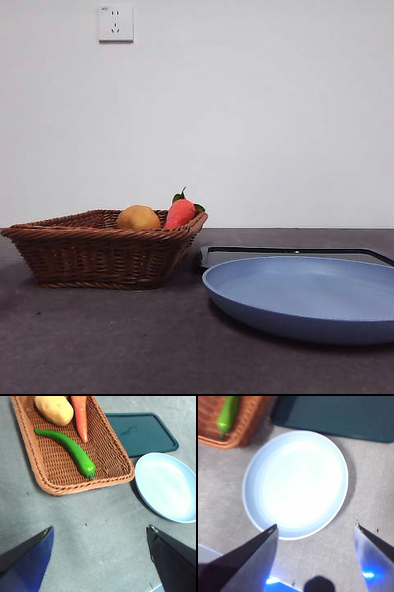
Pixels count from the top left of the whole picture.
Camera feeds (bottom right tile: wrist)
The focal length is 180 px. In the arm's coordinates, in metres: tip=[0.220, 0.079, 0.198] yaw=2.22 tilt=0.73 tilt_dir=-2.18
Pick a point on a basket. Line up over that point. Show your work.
Basket: at (250, 424)
Where the gripper would land: (346, 547)
Error right in the picture: about -0.173 m
Error up in the picture: about 0.228 m
Picture right, in the arm's axes = (cos(yaw), sin(yaw)) = (cos(2.22), sin(2.22)) = (-0.605, 0.797)
Picture up, in the arm's axes = (-sin(yaw), cos(yaw)) = (-0.797, -0.605)
Move = error right * picture right + error up * picture up = -0.173 * (-0.605, 0.797) + 0.228 * (-0.797, -0.605) = (-0.077, -0.276) m
New position = tip + move = (0.220, 0.079) + (-0.077, -0.276) = (0.143, -0.197) m
Distance to move = sqrt((-0.077)^2 + (-0.276)^2) = 0.287 m
Lined up before moving (within 0.02 m)? 0.287 >= 0.02, so no
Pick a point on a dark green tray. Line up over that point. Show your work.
Dark green tray: at (346, 414)
Where the gripper would land: (346, 547)
Error right in the picture: about 0.011 m
Error up in the picture: about 0.241 m
Picture right, in the arm's axes = (cos(yaw), sin(yaw)) = (cos(2.22), sin(2.22)) = (-0.605, 0.797)
Picture up, in the arm's axes = (-sin(yaw), cos(yaw)) = (-0.797, -0.605)
Move = error right * picture right + error up * picture up = 0.011 * (-0.605, 0.797) + 0.241 * (-0.797, -0.605) = (-0.199, -0.137) m
New position = tip + move = (0.220, 0.079) + (-0.199, -0.137) = (0.021, -0.058) m
Distance to move = sqrt((-0.199)^2 + (-0.137)^2) = 0.242 m
Lined up before moving (within 0.02 m)? 0.242 >= 0.02, so no
